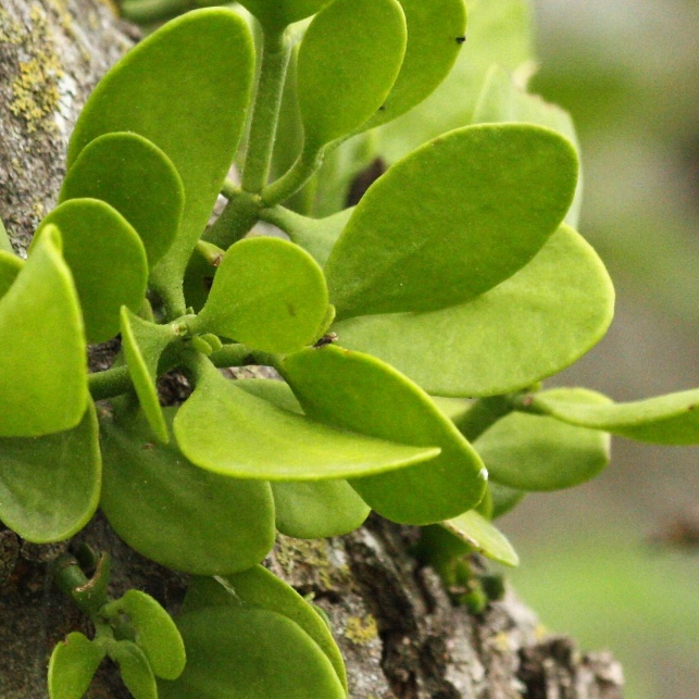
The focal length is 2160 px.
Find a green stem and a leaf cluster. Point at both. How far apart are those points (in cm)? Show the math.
Green stem: at (266, 108), depth ≈ 25.1 cm
Leaf cluster: at (190, 281), depth ≈ 24.8 cm
Offset across the image ≈ 2.2 cm
Depth offset = 25.1 − 24.8 = 0.3 cm
Total distance = √(offset across the image² + depth offset²) = √(2.2² + 0.3²) = 2.2 cm
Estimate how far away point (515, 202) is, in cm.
22.7
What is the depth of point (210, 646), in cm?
23.8
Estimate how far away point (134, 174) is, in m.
0.226
